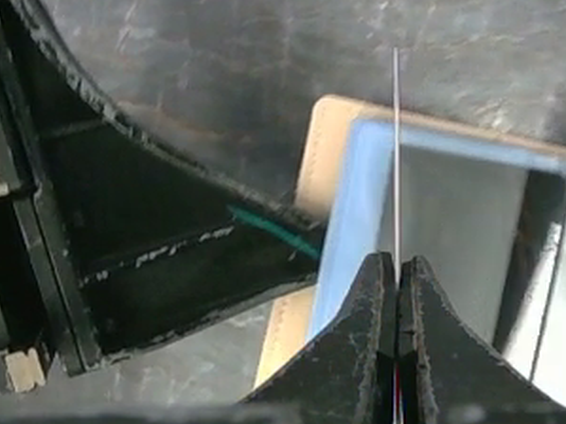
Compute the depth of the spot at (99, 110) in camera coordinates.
20.0 centimeters
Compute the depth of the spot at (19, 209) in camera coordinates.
19.4 centimeters
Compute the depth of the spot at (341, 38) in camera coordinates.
25.7 centimeters
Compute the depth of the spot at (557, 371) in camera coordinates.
20.8 centimeters
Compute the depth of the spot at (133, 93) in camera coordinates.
30.4 centimeters
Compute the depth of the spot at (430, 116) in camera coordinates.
24.1 centimeters
